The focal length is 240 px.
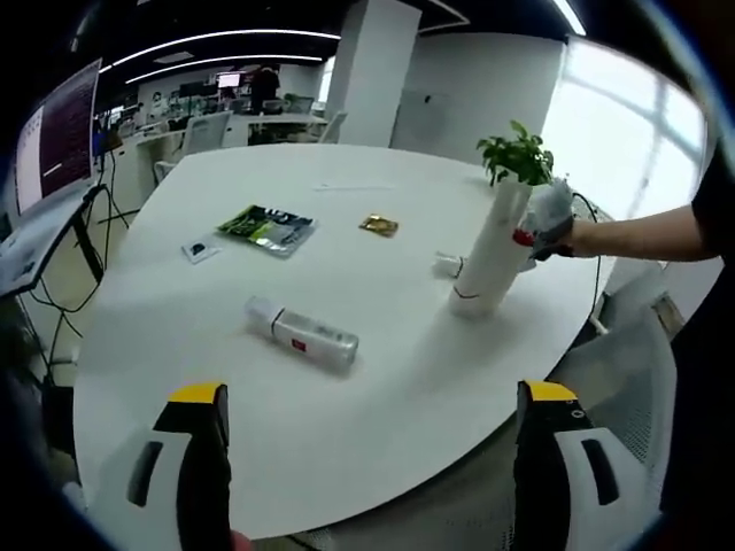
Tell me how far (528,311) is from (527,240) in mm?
165

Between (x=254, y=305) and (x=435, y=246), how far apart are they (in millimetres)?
335

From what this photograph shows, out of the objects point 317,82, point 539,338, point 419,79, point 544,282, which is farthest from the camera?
point 317,82

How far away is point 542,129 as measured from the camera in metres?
1.695

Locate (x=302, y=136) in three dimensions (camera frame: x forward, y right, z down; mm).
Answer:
(2926, -985, -1958)

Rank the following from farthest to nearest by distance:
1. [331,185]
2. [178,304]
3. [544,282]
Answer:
1. [331,185]
2. [544,282]
3. [178,304]

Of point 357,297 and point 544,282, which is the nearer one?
point 357,297

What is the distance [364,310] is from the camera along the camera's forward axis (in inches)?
11.54

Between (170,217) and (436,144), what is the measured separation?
3.345 metres

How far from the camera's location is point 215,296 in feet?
0.847

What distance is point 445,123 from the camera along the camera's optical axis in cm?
271.9

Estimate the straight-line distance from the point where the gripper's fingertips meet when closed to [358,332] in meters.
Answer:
0.143

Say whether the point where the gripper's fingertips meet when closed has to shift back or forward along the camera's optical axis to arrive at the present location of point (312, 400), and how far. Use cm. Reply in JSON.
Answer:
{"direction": "forward", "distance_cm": 7.3}

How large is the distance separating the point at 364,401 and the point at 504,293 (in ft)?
0.770

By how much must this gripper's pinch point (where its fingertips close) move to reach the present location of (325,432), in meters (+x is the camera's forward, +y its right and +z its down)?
(0.051, -0.038, 0.085)

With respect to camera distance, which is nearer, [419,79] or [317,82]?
[419,79]

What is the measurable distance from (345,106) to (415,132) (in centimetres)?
130.3

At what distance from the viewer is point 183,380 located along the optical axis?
169 millimetres

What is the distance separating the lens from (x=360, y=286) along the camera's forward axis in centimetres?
32.5

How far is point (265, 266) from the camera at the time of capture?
317 mm

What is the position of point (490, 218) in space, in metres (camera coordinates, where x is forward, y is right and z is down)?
(0.231, 0.125, -0.060)

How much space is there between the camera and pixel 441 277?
376mm

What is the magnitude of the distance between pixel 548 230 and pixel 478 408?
0.255m

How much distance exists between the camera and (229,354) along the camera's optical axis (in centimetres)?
20.9

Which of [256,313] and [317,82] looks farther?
[317,82]

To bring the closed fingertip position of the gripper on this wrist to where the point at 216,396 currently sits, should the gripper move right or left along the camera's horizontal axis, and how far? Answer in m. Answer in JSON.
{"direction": "left", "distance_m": 0.063}

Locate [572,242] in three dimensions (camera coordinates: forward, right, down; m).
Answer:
(0.275, 0.303, -0.049)
